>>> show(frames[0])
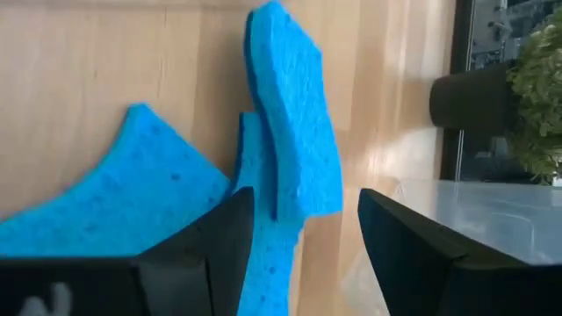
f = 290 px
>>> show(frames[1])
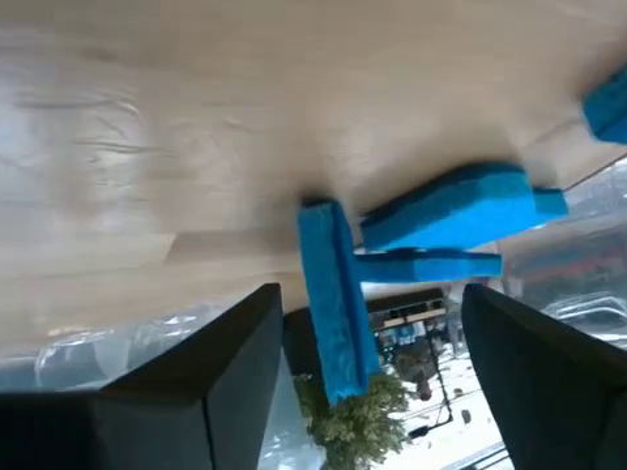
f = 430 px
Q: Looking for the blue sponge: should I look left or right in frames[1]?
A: right
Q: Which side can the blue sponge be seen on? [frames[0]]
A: left
